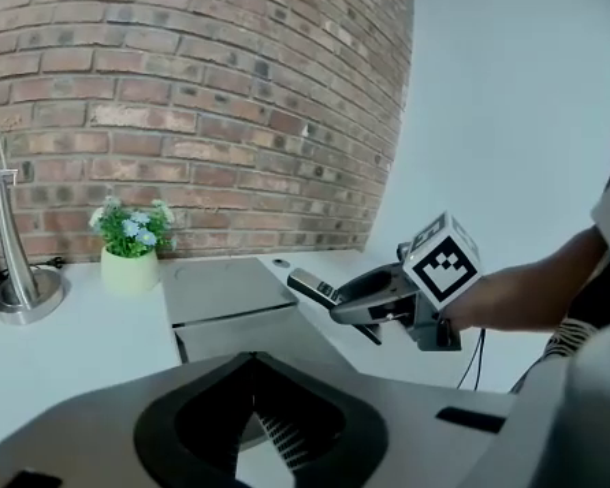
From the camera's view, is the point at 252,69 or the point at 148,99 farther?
the point at 252,69

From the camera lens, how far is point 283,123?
536 millimetres

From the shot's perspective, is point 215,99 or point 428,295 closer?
point 428,295

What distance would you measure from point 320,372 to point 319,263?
66.0cm

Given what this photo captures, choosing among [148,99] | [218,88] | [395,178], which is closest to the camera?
[148,99]

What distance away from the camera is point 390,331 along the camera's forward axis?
1.548 ft

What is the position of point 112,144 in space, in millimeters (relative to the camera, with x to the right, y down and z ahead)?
(-383, -223, 290)

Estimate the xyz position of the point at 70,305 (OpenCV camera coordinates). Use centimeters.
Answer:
(-41.1, 11.0, 21.0)

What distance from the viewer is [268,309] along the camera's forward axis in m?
0.351

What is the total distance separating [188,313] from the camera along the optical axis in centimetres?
26.5

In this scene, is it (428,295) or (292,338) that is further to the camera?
(292,338)

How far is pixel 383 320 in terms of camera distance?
25.3 cm

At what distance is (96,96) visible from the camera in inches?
9.01

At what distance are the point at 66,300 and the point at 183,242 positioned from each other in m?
0.312

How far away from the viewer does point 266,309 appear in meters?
0.347

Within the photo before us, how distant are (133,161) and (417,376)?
73.6cm

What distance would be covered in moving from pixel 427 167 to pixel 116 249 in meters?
1.086

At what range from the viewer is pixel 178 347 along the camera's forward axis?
21.8 centimetres

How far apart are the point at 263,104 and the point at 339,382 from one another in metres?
0.592

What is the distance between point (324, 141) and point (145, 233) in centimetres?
58.9

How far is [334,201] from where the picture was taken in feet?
2.596

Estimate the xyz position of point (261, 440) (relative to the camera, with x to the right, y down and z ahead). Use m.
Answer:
(-0.034, 0.214, 0.168)

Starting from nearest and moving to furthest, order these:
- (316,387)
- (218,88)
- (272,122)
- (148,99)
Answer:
(316,387) → (148,99) → (218,88) → (272,122)
